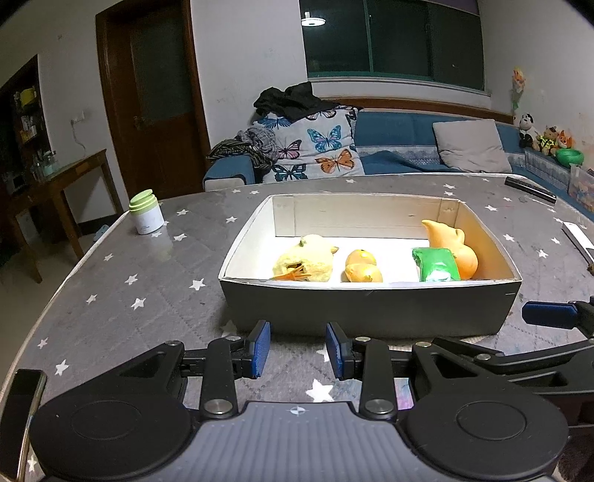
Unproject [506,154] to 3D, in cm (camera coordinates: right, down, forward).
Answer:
(173.3, -89.2, 169.6)

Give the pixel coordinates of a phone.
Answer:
(20, 412)

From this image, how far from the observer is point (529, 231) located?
376 mm

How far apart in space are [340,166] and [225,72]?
1.113 m

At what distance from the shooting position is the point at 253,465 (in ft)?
0.137

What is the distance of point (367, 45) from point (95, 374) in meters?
2.968

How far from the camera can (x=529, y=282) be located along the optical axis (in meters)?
0.278

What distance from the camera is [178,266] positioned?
0.385m

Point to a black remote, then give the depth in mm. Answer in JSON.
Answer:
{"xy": [530, 189], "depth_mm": 517}

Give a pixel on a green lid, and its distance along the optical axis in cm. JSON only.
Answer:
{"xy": [143, 199], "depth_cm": 46.6}

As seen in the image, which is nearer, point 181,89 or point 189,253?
point 189,253

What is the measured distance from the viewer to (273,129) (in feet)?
5.018

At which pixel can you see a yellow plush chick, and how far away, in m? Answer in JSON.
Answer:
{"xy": [306, 260], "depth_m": 0.281}

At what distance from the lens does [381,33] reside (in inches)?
75.52

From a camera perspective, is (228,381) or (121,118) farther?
(121,118)

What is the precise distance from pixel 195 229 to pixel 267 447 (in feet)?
1.582

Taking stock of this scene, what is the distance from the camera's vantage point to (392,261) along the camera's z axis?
34.2 centimetres

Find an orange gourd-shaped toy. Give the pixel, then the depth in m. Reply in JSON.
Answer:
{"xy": [455, 243], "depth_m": 0.286}

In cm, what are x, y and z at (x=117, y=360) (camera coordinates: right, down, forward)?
(-20.3, 11.2, 24.4)

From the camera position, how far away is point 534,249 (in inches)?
13.11

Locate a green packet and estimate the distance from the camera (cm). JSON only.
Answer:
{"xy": [436, 263], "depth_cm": 25.0}

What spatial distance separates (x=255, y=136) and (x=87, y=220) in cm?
202.7

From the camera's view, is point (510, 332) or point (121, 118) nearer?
point (510, 332)
